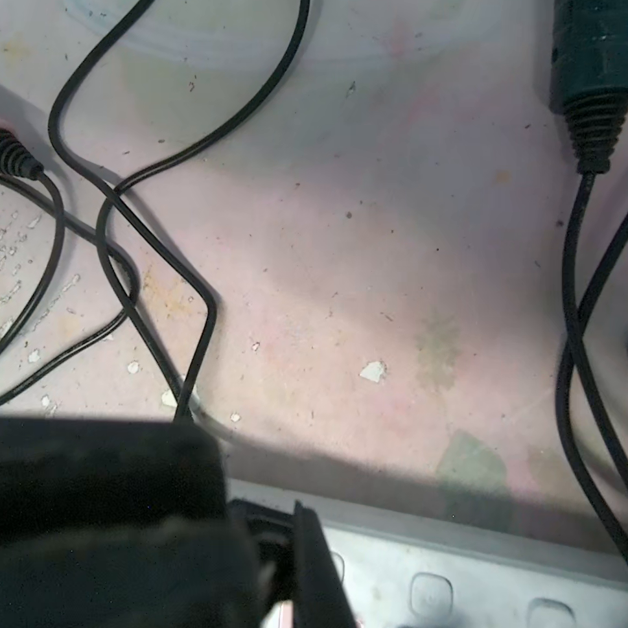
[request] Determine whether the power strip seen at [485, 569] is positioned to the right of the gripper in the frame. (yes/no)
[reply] Yes
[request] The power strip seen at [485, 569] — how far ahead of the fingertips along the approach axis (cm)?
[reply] Around 4.1 cm
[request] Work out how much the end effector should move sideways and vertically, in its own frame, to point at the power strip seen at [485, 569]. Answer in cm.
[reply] Right: 8.7 cm / down: 8.1 cm
